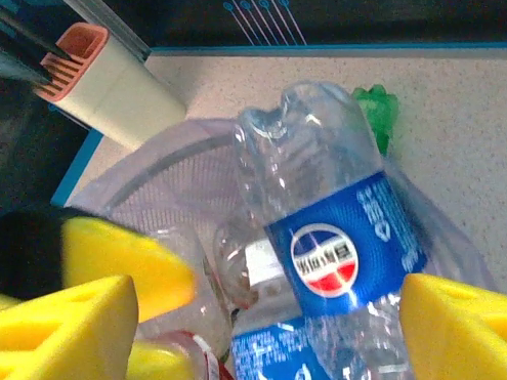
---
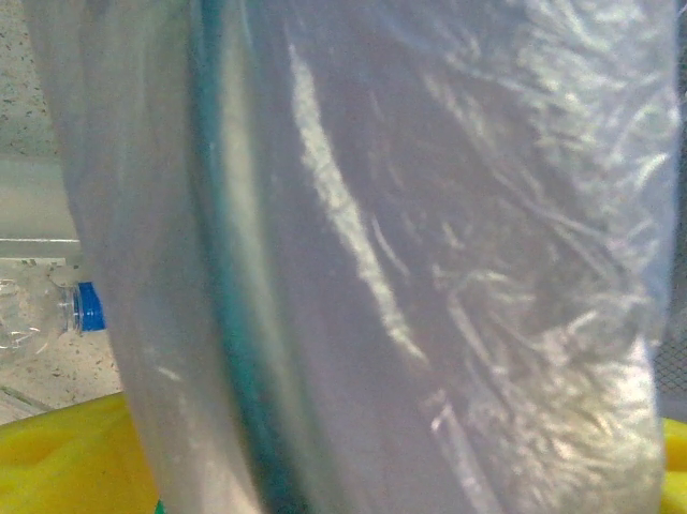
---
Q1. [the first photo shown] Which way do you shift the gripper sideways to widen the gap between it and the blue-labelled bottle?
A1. left

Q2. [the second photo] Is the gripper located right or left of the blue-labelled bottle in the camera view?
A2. right

